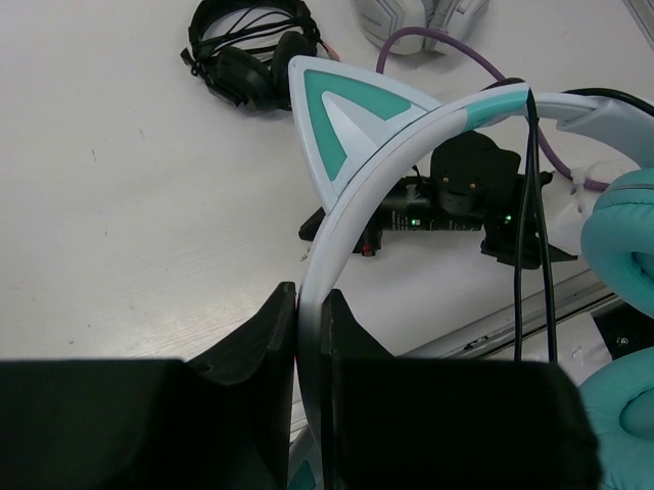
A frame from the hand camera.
How far off is point (149,325) from whoever took this picture, in metres? Digits only. -> 0.463
How far off is the headband at (446,125) from whoever took this picture, in metres? Digits only. -> 0.128
How far off is the ear cups at (625,235) from whoever took this picture, in metres? Digits only. -> 0.151
